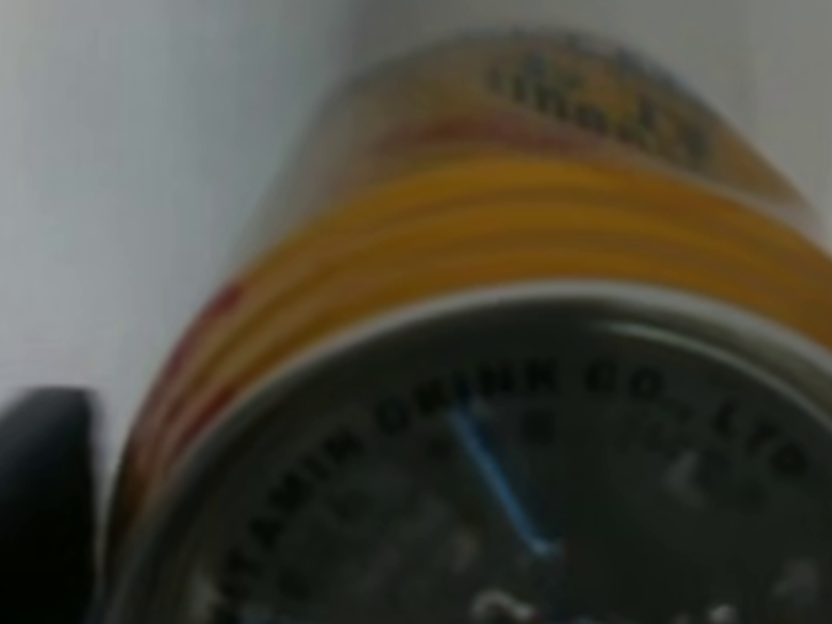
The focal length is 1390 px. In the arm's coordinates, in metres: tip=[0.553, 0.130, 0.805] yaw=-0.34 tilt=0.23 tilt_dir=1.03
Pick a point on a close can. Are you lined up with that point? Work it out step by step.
Close can: at (556, 270)
Where the gripper would land: (532, 483)
Error right in the picture: about -0.002 m
Error up in the picture: about 0.027 m
Picture right, in the arm's axes = (cos(yaw), sin(yaw)) = (cos(-0.34), sin(-0.34)) = (0.943, -0.333)
Picture up, in the arm's axes = (-sin(yaw), cos(yaw)) = (0.333, 0.943)
Move = error right * picture right + error up * picture up = -0.002 * (0.943, -0.333) + 0.027 * (0.333, 0.943) = (0.007, 0.026) m
Goal = tip + move = (0.553, 0.130) + (0.007, 0.026) = (0.560, 0.156) m
Distance to move = sqrt(0.007^2 + 0.026^2) = 0.027 m
Lined up (within 0.02 m)? 0.027 >= 0.02, so no
